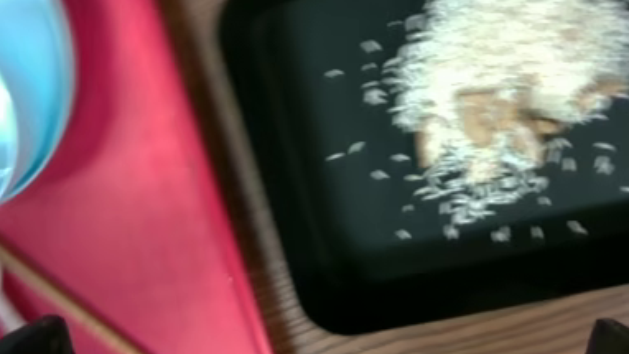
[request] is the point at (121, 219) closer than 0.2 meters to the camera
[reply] No
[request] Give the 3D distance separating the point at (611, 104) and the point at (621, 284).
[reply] 0.091 meters
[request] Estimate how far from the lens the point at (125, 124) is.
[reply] 0.314 meters
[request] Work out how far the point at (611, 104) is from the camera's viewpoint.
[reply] 0.266 meters
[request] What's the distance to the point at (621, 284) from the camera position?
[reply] 0.267 meters
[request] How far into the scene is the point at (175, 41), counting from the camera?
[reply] 0.297 meters
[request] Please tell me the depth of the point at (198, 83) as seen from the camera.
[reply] 0.300 meters
